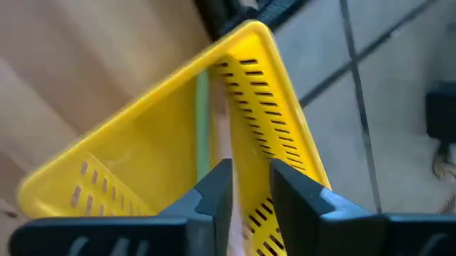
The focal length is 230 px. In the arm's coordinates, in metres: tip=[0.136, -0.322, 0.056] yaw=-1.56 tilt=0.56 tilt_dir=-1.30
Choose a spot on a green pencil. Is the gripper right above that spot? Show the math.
Green pencil: at (203, 117)
Going straight down, the gripper lands at: (200, 138)
Offset right in the image ≈ 0.002 m
Offset up in the image ≈ 0.014 m
Image right, in the arm's axes = (cos(yaw), sin(yaw)) = (cos(-1.56), sin(-1.56)) = (0.011, -1.000)
Image up, in the arm's axes = (-sin(yaw), cos(yaw)) = (1.000, 0.011)
Move = offset right × image right + offset up × image up = 0.002 × (0.011, -1.000) + 0.014 × (1.000, 0.011) = (0.014, -0.002) m
Goal = tip + move = (0.136, -0.322) + (0.014, -0.002) = (0.150, -0.324) m
Distance to move = √(0.014² + (-0.002)²) = 0.014 m
Lined up (within 0.02 m)? 0.014 < 0.02, so yes
